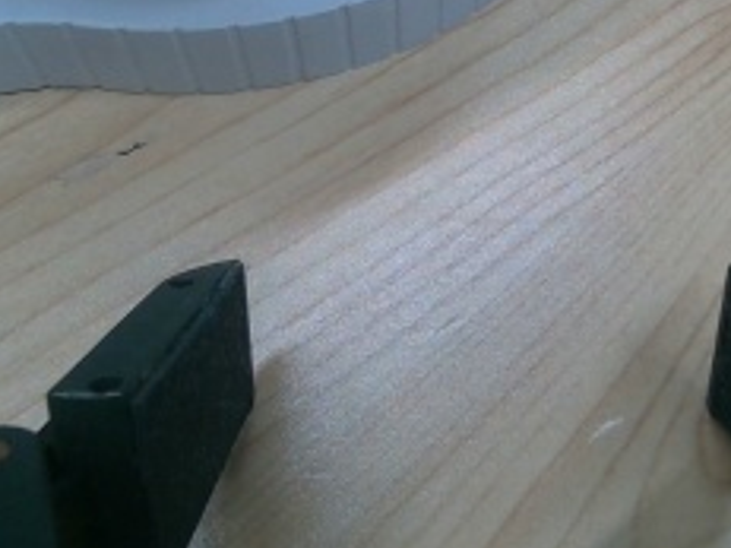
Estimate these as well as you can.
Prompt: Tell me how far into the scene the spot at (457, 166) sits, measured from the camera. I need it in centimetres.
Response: It's about 12.5 centimetres away.

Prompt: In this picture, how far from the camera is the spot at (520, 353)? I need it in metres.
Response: The spot at (520, 353) sits about 0.106 metres away.

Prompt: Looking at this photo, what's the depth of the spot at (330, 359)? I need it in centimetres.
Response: Maybe 10.8 centimetres.

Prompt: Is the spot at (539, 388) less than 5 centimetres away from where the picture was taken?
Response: no

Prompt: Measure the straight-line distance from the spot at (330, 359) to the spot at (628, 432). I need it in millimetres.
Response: Looks like 46 millimetres.

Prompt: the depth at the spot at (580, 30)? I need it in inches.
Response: It's 5.5 inches away.

